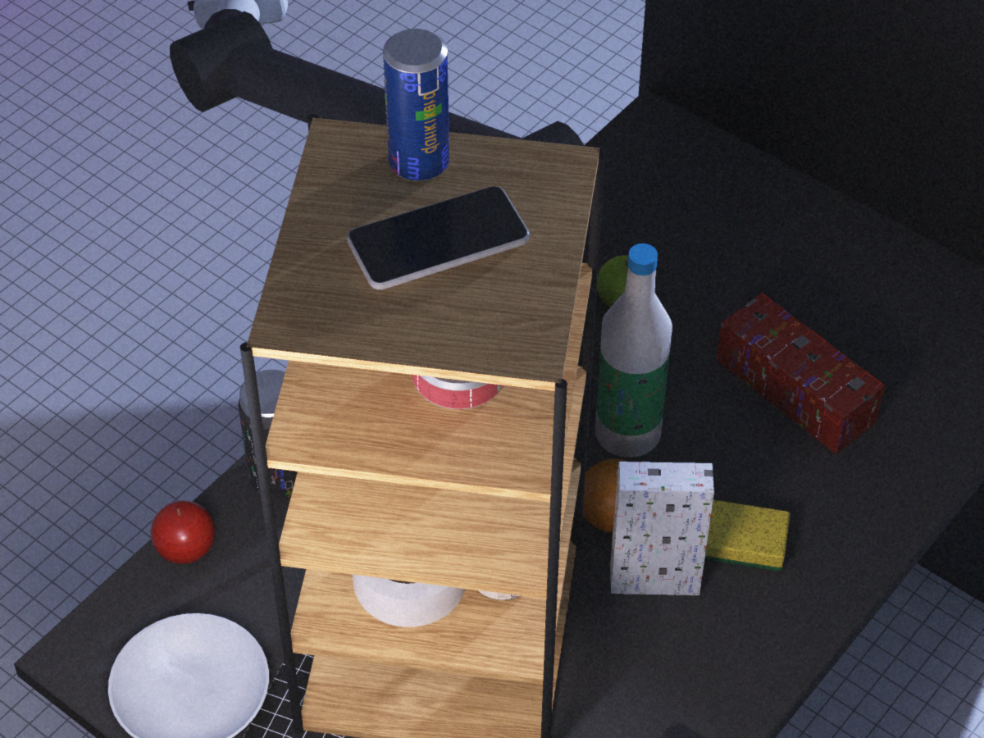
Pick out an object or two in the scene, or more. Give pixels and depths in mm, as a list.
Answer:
- bowl (189, 679): 2198 mm
- phone (437, 237): 1756 mm

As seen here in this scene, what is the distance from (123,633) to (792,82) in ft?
3.463

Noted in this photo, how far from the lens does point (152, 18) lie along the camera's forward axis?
3803mm

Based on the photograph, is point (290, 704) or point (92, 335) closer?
point (290, 704)

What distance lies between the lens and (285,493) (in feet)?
7.675

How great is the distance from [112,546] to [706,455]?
3.473 feet

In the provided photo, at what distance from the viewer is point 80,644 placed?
2230mm

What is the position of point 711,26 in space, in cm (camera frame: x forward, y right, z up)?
(262.1, 27.5, 42.8)

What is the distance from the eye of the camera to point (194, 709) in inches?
85.62

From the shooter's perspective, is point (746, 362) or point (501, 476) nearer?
point (501, 476)

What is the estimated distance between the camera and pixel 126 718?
2.147 meters

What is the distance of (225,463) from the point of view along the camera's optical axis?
124.49 inches

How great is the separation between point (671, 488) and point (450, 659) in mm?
291

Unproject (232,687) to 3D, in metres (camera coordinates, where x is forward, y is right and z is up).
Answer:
(2.192, -0.272, -0.333)

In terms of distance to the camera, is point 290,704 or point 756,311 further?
point 756,311

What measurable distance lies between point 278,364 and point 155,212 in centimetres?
39.8

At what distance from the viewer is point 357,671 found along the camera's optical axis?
2.197 m

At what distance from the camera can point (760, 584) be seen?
228.0 centimetres
